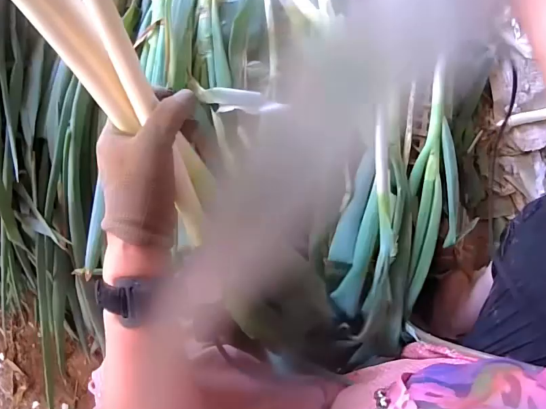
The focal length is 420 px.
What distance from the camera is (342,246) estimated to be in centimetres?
56.2

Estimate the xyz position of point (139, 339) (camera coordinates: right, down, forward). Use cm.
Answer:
(-9.8, 9.8, 28.4)

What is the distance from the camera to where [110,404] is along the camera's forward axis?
28.1 cm

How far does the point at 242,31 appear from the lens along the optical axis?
59.1 cm

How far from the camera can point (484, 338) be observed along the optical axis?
0.482 m

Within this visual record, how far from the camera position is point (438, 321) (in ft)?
2.594

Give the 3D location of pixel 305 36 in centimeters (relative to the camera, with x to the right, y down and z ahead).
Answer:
(4.7, -25.5, 59.7)

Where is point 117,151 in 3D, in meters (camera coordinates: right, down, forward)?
(-0.115, -0.040, 0.294)

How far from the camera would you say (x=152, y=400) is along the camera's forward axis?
279 millimetres

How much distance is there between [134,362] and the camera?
28.1 cm

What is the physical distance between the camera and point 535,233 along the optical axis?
445 millimetres

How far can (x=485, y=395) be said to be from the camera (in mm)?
239
